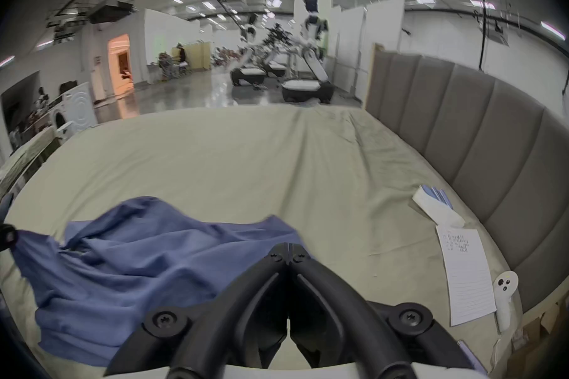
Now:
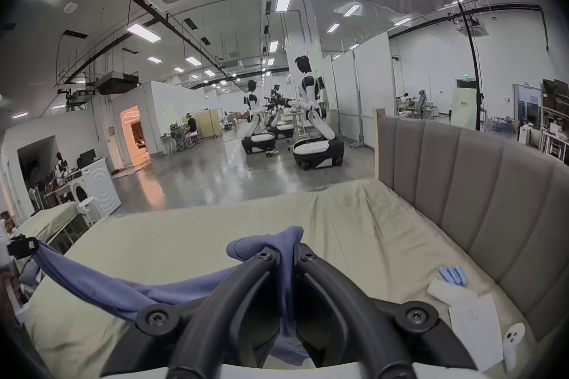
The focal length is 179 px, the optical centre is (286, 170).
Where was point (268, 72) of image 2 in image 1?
[272, 14]
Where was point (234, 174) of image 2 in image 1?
[218, 102]
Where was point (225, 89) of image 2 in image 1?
[222, 25]
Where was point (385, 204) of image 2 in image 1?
[368, 126]
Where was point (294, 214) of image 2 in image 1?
[275, 118]
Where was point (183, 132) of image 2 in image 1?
[170, 62]
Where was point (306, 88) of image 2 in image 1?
[308, 26]
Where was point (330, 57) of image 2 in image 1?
[340, 8]
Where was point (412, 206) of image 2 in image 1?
[395, 134]
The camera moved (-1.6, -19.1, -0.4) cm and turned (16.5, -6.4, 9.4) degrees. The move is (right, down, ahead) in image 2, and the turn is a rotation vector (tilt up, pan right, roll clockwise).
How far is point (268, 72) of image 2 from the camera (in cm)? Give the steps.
In image 1: (272, 14)
Lens distortion: too large to triangulate
Depth ≈ 730.4 cm
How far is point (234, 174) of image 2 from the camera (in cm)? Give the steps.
In image 1: (218, 102)
Lens distortion: too large to triangulate
Depth ≈ 285.6 cm
